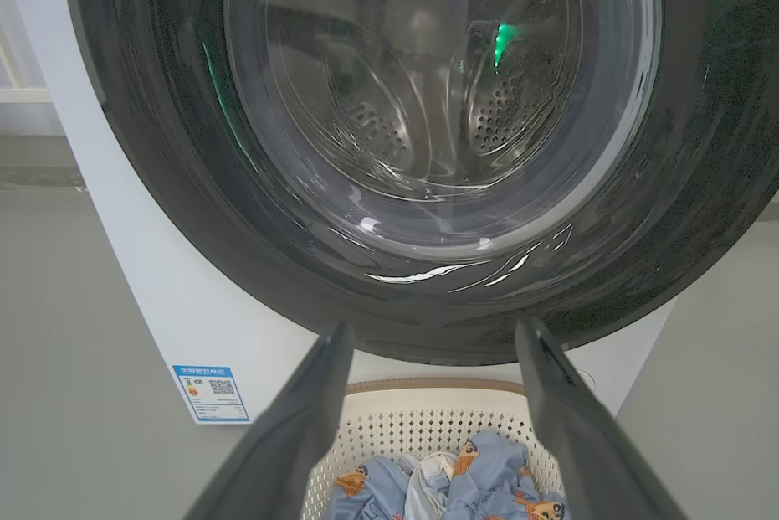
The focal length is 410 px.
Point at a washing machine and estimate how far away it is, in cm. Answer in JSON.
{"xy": [416, 153], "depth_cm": 39.9}
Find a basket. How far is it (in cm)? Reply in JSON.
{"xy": [401, 417], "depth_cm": 49.1}
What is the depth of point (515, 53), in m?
0.346
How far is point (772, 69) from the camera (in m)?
0.276
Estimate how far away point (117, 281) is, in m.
0.780
